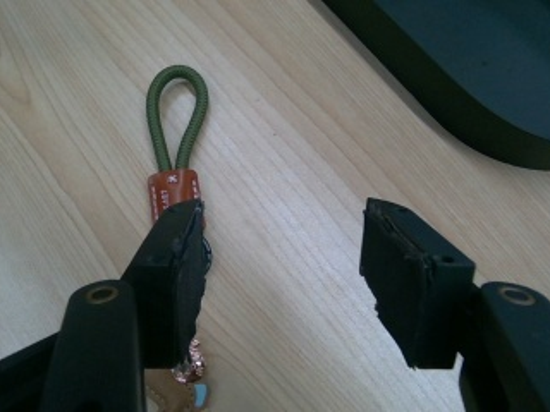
Depth of the spot at (x=40, y=266) from the viewer, in mm?
=> 177 mm
camera to the spot at (x=320, y=349) longer than camera to the spot at (x=509, y=213)?
=> no
By how much does the camera's distance to the spot at (x=356, y=189) exceed its distance to the spot at (x=61, y=392), in mm?
=> 155 mm
